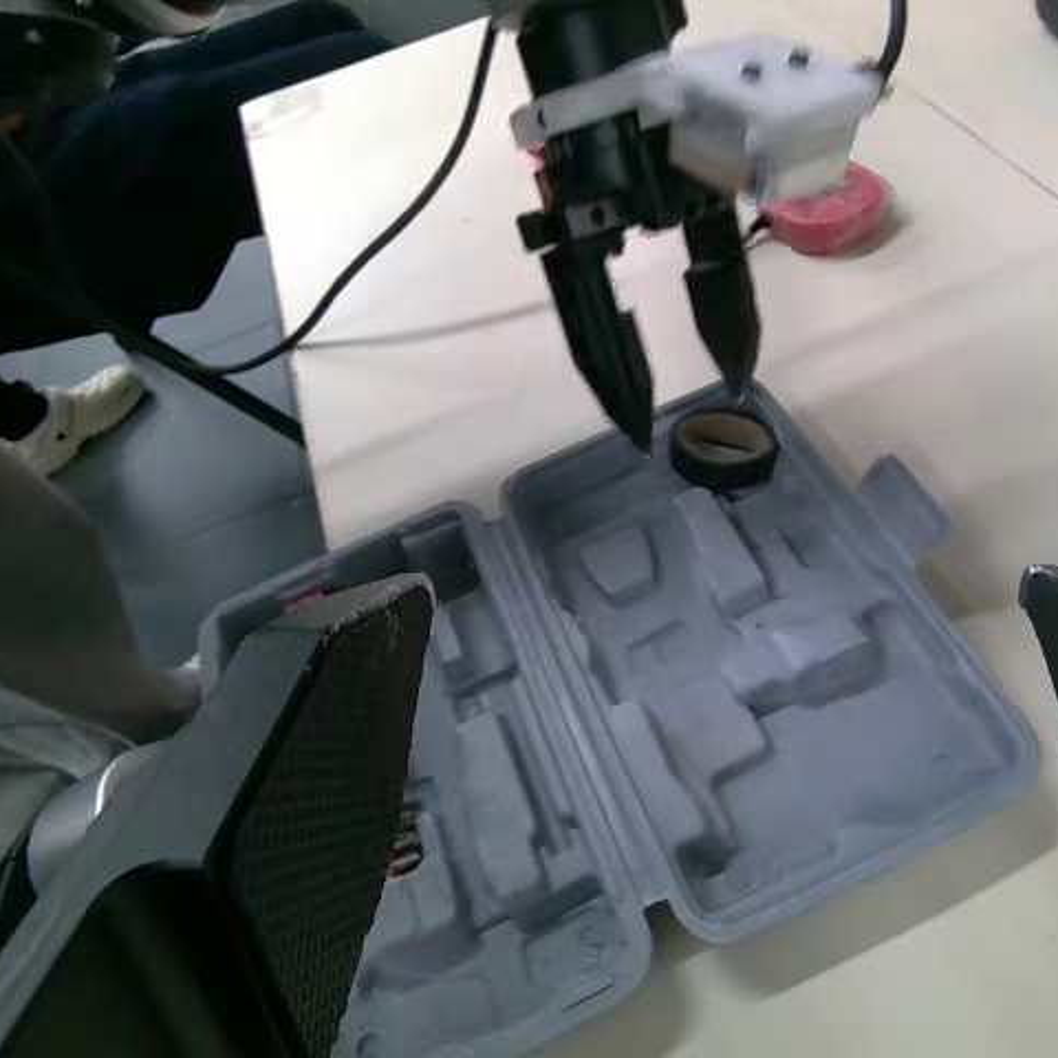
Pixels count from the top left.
### How far does the tape roll at (x=726, y=470) lie from the point of view of this shot? Roughly is fine. Reply in plain English.
Roughly 34 centimeters.

### Let's figure out how wide the tape roll at (x=726, y=470) is. Roughly is fine. Reply in plain English.
Maybe 5 centimeters.

